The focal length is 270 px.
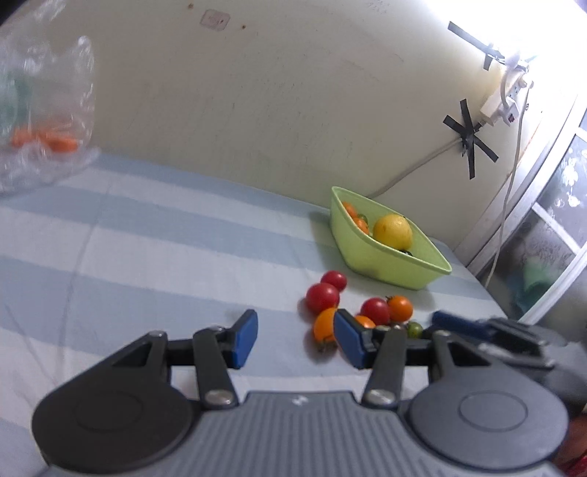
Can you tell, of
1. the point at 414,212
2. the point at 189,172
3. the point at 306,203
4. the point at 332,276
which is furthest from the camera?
the point at 414,212

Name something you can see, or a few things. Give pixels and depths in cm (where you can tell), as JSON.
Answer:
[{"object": "green tub", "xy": [385, 257], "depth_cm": 31.5}, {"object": "blue-and-white striped cloth", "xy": [154, 235], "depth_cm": 23.7}, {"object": "yellow lemon", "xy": [393, 232], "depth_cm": 40.5}, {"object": "cream wall", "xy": [257, 95], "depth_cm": 33.8}, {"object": "loose cherry tomatoes", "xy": [323, 297], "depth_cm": 24.1}, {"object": "crumpled clear plastic bag", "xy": [44, 110]}]

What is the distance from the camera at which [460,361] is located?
77 millimetres

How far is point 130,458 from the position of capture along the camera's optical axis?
0.034 metres

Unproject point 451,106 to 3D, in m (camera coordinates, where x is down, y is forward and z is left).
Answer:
(-0.282, 0.414, -0.294)

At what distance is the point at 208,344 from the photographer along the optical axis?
90mm

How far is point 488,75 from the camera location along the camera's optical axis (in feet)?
1.221

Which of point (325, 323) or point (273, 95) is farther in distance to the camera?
point (273, 95)

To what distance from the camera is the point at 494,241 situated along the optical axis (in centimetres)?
66.1

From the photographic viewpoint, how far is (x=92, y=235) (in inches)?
7.73

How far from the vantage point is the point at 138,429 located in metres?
0.042

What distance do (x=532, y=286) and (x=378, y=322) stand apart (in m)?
0.636

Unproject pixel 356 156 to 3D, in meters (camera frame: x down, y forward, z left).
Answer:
(-0.166, 0.450, -0.099)

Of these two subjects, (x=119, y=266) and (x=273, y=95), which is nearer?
(x=119, y=266)

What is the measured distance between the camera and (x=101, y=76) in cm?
23.7

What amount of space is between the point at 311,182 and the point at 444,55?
1.151 feet

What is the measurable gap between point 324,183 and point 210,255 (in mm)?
284
